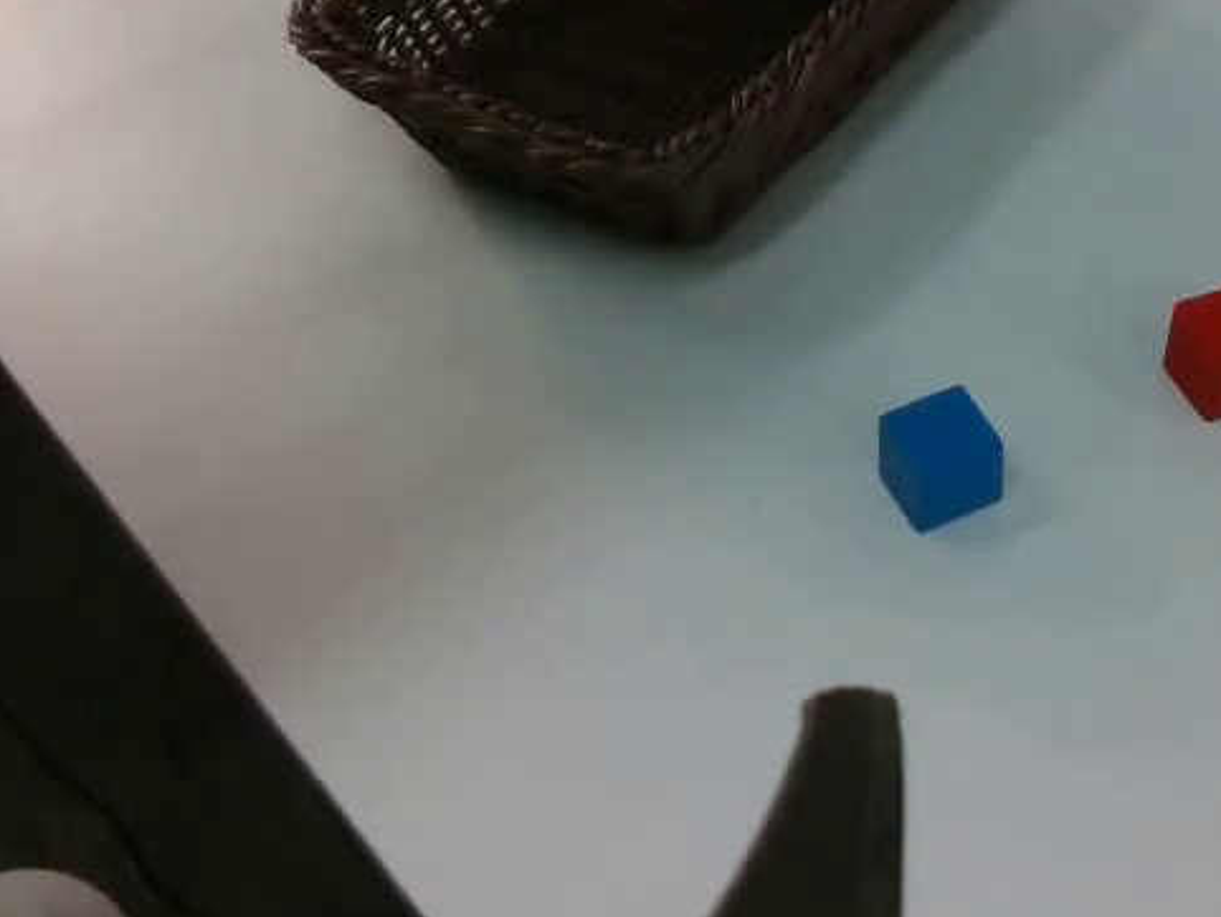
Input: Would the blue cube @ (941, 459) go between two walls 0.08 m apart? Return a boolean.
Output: true
